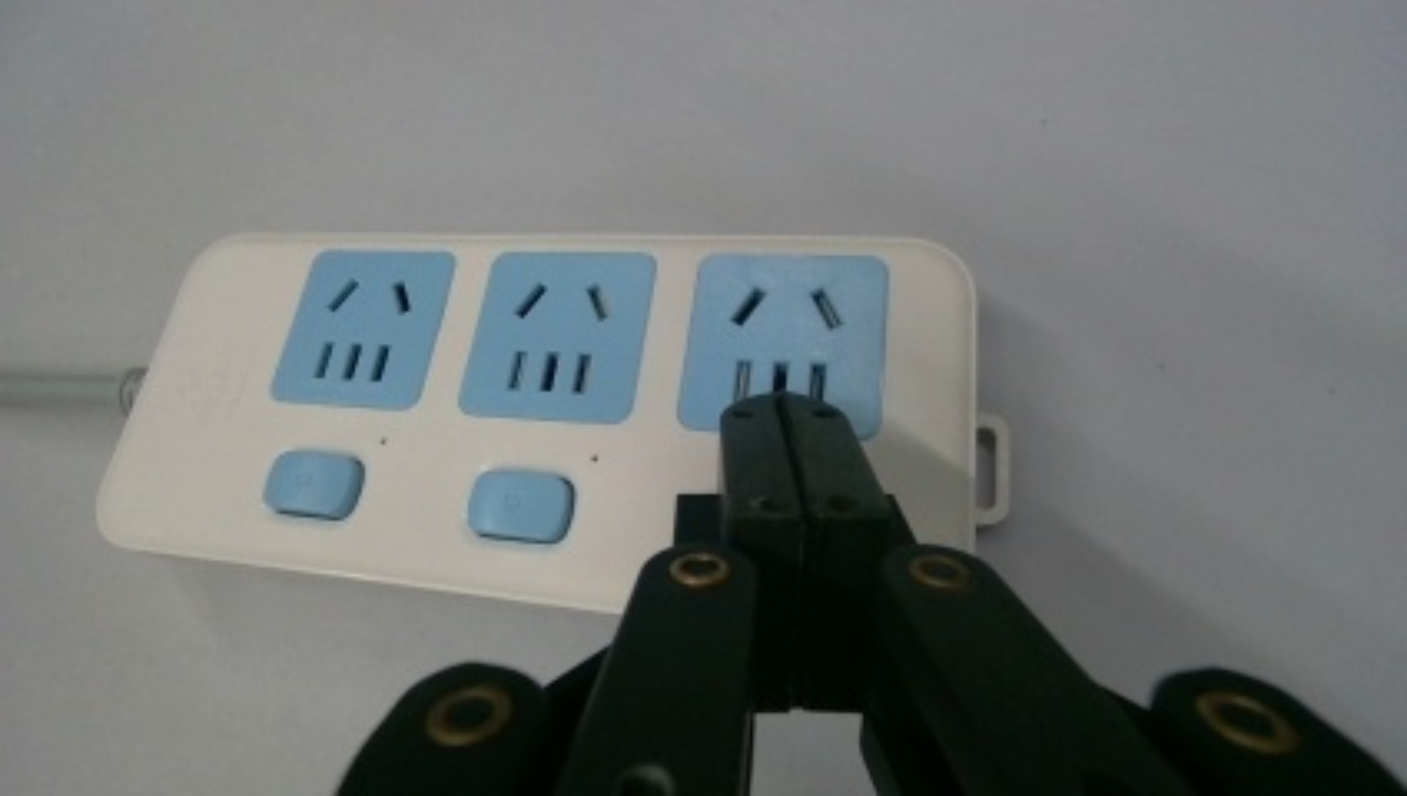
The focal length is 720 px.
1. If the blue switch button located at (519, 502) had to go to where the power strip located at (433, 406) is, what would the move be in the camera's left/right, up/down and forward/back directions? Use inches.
left 0.7 in, up 0.6 in and forward 0.4 in
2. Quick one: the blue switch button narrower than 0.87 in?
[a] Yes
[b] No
[a]
